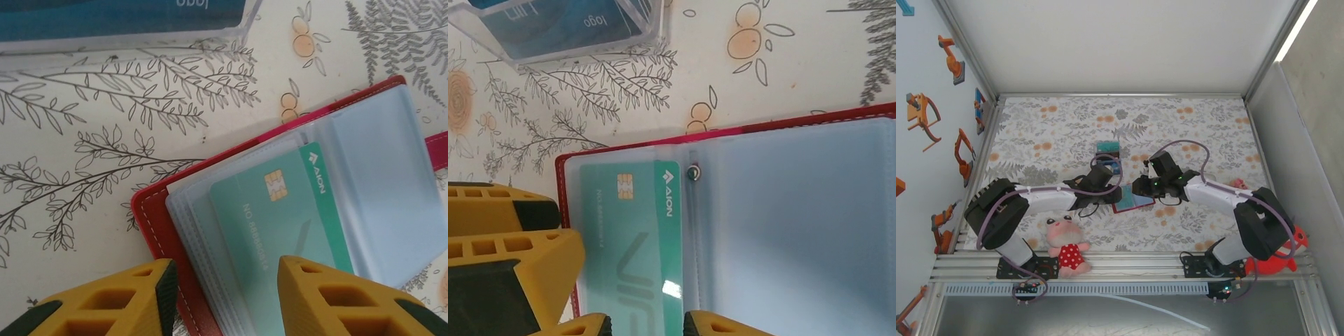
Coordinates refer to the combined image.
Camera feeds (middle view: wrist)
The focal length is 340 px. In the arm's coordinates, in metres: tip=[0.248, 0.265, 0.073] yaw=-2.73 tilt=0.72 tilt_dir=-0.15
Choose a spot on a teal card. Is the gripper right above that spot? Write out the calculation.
Teal card: pixel (629, 257)
Where the gripper would land: (729, 278)
Error right in the picture ≈ -0.045 m
Error up in the picture ≈ 0.003 m
Picture right, in the arm's axes = (cos(yaw), sin(yaw)) = (cos(-2.73), sin(-2.73)) = (-0.916, -0.400)
Picture up, in the arm's axes = (-sin(yaw), cos(yaw)) = (0.400, -0.916)
Move = error right × picture right + error up × picture up = -0.045 × (-0.916, -0.400) + 0.003 × (0.400, -0.916) = (0.042, 0.015) m
Goal = tip + move = (0.248, 0.265) + (0.042, 0.015) = (0.290, 0.280) m
Length of the move = √(0.042² + 0.015²) = 0.045 m
Lined up (within 0.02 m)? 0.045 ≥ 0.02, so no
